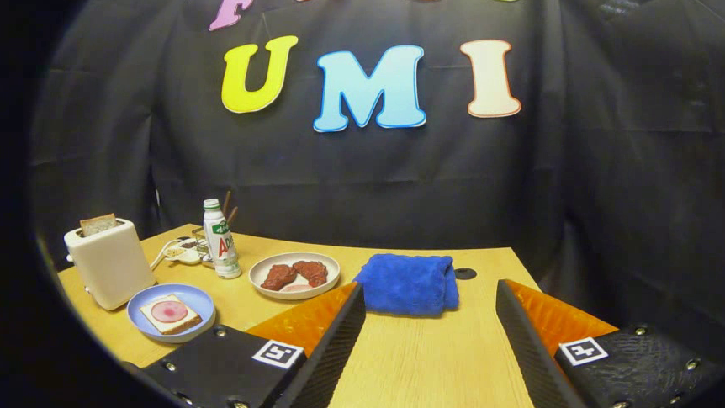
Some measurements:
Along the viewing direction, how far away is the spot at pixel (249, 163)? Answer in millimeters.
Approximately 711 mm.
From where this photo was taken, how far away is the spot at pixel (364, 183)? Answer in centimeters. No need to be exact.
Its depth is about 64 cm.
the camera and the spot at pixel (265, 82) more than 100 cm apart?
Nope
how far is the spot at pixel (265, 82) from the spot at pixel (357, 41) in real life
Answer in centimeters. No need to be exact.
~29 cm
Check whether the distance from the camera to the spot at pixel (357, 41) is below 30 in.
Yep
